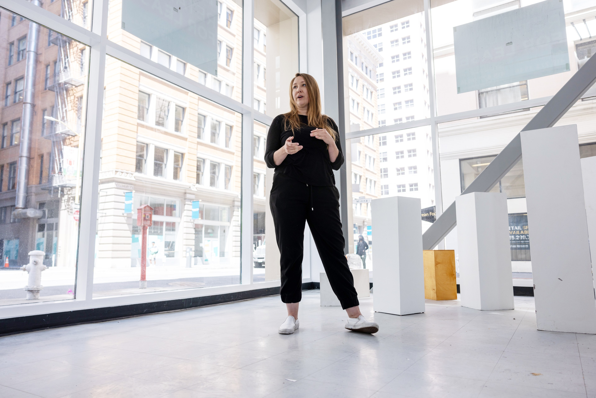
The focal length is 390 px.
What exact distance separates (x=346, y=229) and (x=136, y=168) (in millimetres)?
2101

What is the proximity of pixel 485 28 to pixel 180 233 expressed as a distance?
12.9ft

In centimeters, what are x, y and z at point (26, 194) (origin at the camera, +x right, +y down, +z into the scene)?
(-167, -3, 239)

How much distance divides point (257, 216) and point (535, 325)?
2702 millimetres

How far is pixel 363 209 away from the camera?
487cm

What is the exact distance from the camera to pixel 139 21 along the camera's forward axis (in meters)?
3.01

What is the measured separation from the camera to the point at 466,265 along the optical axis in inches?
108

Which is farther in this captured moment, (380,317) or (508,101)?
(508,101)

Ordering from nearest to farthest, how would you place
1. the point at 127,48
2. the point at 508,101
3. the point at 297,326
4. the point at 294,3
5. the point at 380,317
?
the point at 297,326
the point at 380,317
the point at 127,48
the point at 508,101
the point at 294,3

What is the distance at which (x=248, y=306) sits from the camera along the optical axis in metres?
3.09

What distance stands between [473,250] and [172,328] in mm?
1992

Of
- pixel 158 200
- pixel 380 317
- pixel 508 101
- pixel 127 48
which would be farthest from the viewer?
pixel 508 101

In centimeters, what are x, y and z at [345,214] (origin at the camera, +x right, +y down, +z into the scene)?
(51, 17, 414)

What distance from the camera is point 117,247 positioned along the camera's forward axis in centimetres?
311

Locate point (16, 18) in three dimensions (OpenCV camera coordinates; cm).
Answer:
(-170, -109, 235)

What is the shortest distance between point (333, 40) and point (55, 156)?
299 cm

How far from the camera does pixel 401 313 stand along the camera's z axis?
2.44 metres

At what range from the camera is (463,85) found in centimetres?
438

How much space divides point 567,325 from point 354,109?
373 centimetres

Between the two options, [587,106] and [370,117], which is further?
[370,117]

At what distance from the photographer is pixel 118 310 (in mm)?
2506

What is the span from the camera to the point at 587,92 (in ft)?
12.3

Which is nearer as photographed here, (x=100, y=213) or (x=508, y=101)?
(x=100, y=213)
